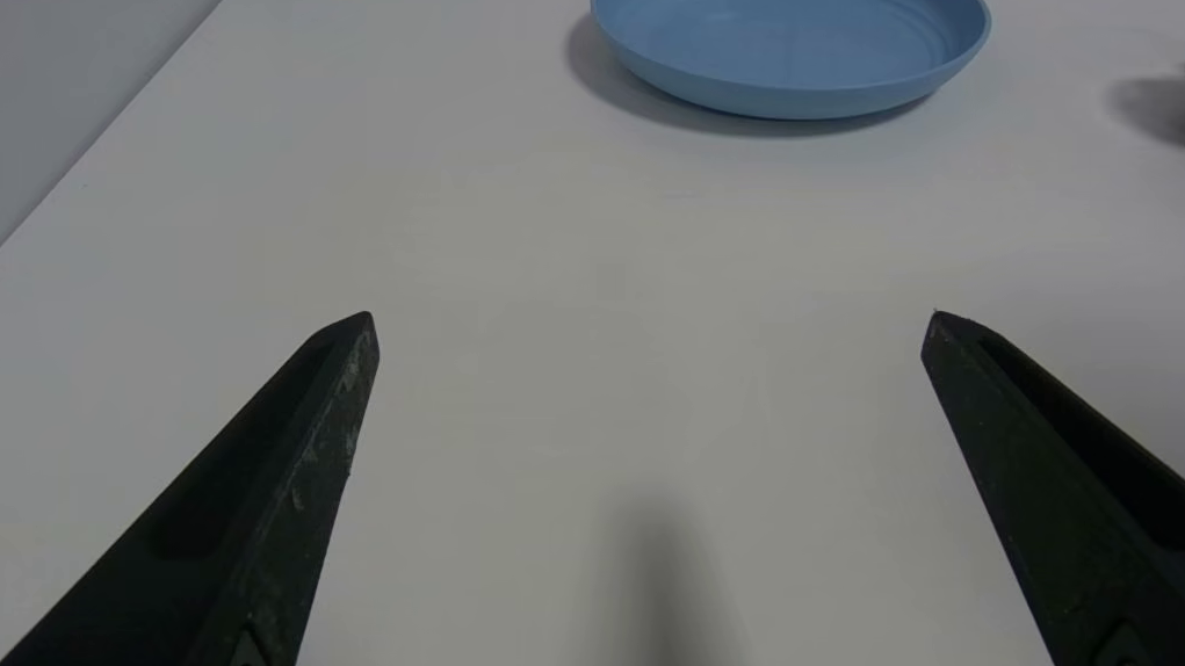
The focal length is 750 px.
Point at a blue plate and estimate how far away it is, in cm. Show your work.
Position in the image: (803, 29)
Edge pixels: (600, 27), (989, 27)
Apparent size = 989 - 600 = 389 px
Actual size ≈ 19.3 cm
Distance from the camera = focal length × actual size / apparent size = 750 × 19.3 / 389 = 37.2 cm
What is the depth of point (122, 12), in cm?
37.1
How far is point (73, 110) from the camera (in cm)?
33.7
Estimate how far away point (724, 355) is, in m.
0.24
